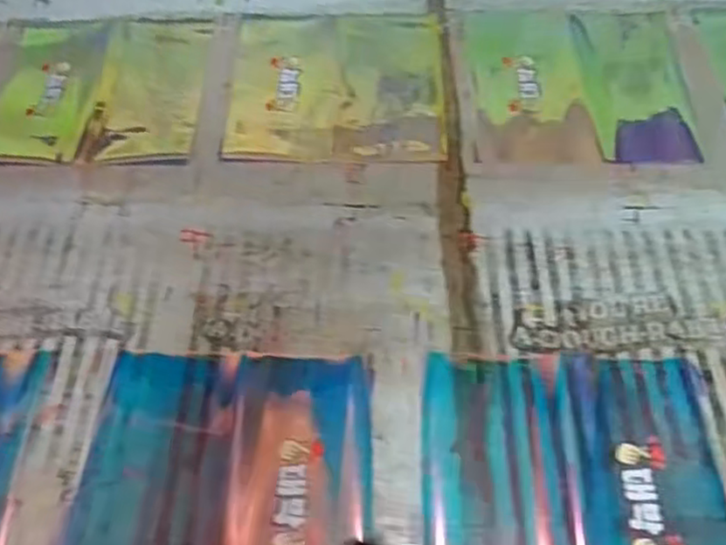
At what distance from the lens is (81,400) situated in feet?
2.41

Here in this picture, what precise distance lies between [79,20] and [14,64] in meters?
0.12

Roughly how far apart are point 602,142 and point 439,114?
0.712ft

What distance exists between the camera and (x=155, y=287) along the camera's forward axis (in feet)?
2.64

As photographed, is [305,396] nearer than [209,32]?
Yes

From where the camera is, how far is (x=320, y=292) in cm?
80.5

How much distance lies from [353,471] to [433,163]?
411mm

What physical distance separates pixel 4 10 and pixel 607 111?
0.92 metres

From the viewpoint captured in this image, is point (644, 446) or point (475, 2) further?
point (475, 2)

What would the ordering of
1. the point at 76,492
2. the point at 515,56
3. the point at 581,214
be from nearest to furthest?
the point at 76,492, the point at 581,214, the point at 515,56

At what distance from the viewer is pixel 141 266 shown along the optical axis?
2.685ft

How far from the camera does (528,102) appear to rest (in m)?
0.95

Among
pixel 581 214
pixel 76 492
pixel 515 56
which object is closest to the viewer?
pixel 76 492

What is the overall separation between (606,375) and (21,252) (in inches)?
27.59

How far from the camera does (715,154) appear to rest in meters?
0.91

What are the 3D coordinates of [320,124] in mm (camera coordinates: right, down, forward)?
(-60, -204, 946)

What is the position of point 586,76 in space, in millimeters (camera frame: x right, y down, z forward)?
(313, -275, 980)

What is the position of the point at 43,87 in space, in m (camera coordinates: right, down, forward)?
(-0.460, -0.266, 0.963)

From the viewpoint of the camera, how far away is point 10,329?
77.7cm

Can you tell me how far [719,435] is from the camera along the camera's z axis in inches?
28.46

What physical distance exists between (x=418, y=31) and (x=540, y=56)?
0.599 feet

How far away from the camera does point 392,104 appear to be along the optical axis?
0.97 m

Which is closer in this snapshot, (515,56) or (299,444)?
(299,444)
